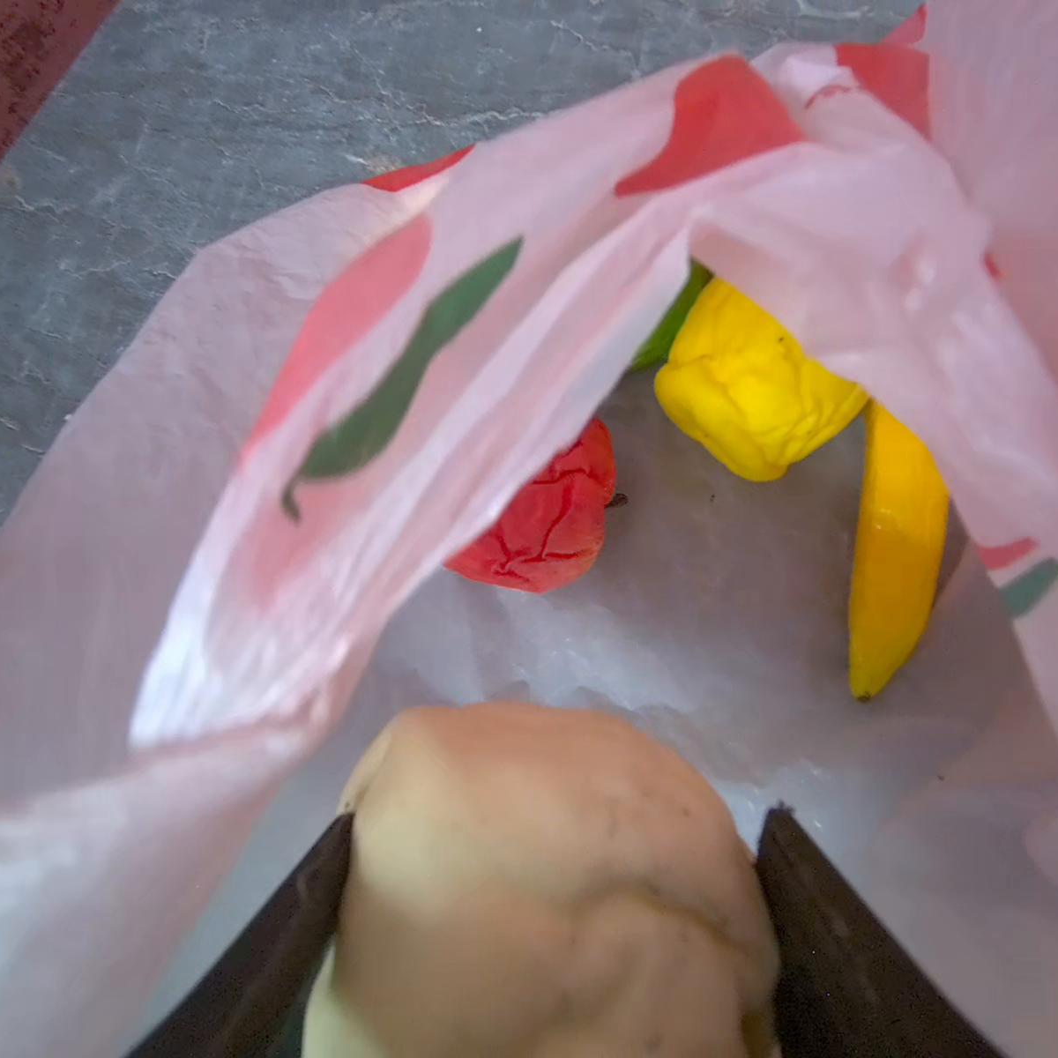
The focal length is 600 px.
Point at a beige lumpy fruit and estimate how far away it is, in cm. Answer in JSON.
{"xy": [553, 920], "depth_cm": 7.0}
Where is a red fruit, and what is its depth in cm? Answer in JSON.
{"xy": [535, 553], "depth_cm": 20.4}
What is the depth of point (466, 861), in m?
0.072
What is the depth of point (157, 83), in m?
0.345
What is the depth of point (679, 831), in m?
0.077
